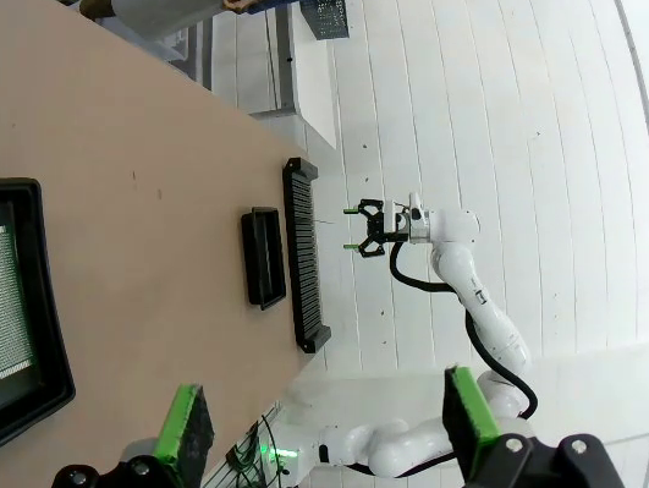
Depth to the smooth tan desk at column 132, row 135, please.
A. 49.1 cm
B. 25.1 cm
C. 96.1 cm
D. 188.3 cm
A
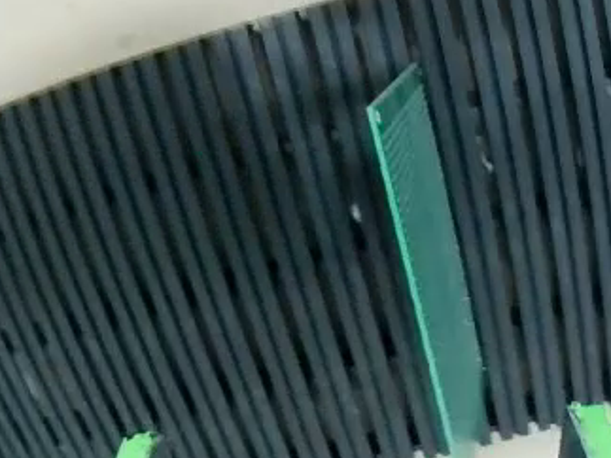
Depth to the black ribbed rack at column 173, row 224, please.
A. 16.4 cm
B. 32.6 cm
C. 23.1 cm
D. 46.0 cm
C
